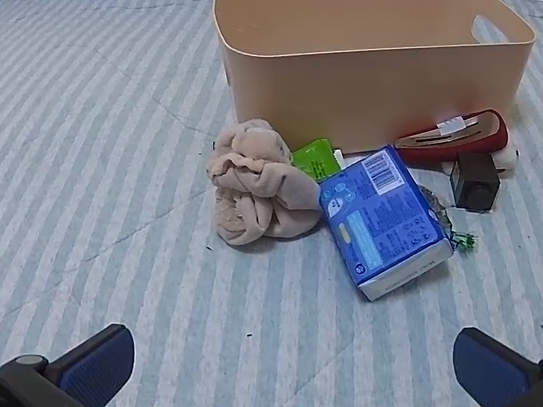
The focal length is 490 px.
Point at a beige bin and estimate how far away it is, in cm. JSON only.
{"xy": [361, 59], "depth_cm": 36.9}
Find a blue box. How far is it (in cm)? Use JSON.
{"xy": [387, 233], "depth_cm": 32.1}
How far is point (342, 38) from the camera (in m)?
0.56
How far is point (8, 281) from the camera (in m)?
0.34
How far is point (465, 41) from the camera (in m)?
0.54
